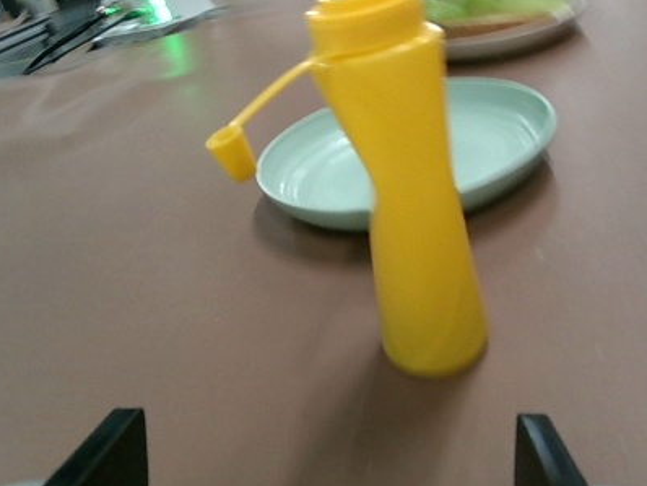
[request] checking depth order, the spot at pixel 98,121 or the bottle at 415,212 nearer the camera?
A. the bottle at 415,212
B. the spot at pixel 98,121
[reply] A
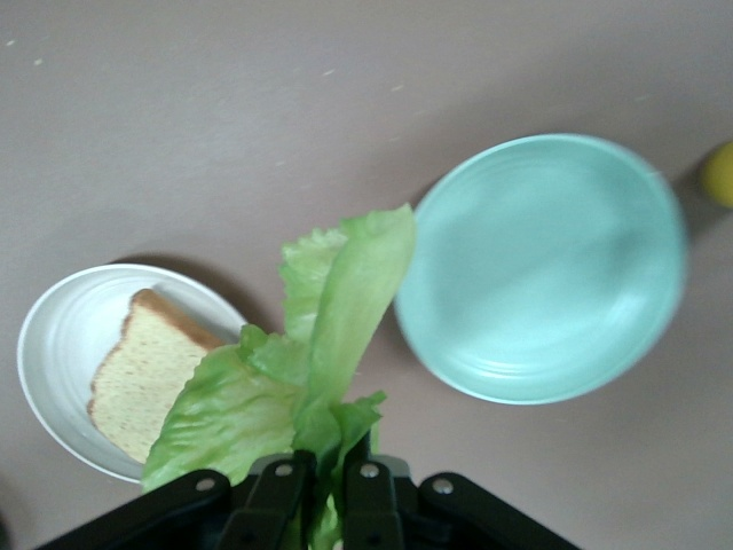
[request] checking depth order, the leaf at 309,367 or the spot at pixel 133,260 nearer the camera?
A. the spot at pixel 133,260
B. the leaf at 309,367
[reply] B
